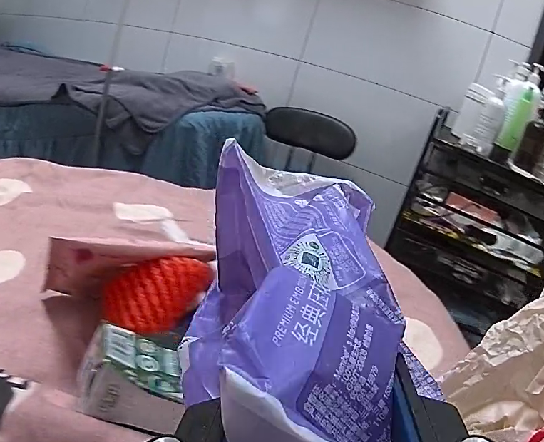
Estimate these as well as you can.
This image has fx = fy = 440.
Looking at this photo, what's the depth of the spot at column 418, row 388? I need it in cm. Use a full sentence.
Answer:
The range from the camera to the spot at column 418, row 388 is 9.9 centimeters.
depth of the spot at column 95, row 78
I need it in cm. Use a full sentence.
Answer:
Along the camera's viewing axis, the spot at column 95, row 78 is 114.6 centimeters out.
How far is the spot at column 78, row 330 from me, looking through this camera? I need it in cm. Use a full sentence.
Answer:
Measured from the camera, the spot at column 78, row 330 is 30.2 centimeters away.
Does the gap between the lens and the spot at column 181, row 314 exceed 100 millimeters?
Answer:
yes
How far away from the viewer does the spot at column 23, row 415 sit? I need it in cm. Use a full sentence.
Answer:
The camera sees the spot at column 23, row 415 at a depth of 19.8 centimeters.
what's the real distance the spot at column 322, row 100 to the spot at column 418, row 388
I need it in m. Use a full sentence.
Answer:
Measured point to point, the spot at column 322, row 100 and the spot at column 418, row 388 are 1.481 meters apart.
